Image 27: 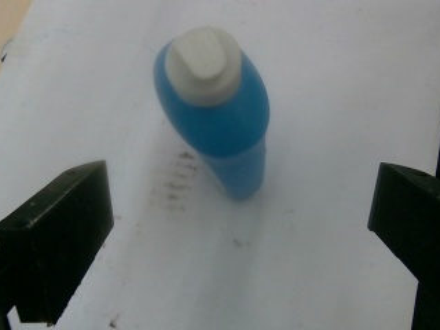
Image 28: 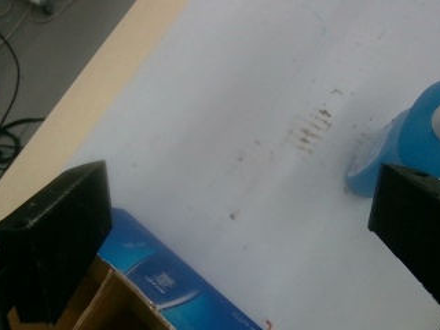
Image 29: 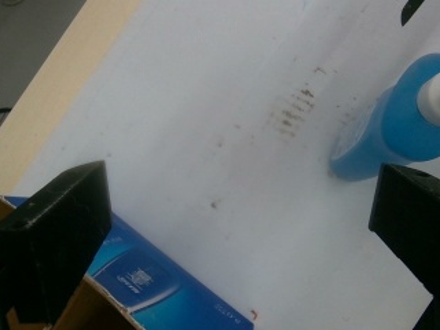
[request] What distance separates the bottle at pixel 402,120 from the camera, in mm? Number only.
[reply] 198
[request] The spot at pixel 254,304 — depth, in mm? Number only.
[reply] 351
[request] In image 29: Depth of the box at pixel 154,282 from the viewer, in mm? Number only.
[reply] 277
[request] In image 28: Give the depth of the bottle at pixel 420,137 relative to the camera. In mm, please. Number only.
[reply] 214
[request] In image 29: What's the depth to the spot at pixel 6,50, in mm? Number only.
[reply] 1219
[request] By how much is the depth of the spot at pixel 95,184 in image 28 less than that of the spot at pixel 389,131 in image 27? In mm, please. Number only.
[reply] 214
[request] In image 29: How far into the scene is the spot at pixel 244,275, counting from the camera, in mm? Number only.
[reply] 356
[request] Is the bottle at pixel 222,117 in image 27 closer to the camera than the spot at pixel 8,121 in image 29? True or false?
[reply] true
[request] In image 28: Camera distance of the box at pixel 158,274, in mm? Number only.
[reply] 287
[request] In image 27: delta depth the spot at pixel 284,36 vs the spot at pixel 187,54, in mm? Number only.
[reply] 218
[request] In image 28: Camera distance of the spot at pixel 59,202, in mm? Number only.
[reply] 70
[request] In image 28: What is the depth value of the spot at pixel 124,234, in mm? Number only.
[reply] 320
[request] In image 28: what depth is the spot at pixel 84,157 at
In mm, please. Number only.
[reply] 434
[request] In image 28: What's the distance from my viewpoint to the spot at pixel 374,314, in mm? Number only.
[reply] 345
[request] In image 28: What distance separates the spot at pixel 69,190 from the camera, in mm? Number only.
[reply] 74
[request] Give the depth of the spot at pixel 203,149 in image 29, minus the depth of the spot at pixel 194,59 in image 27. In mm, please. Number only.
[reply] 264
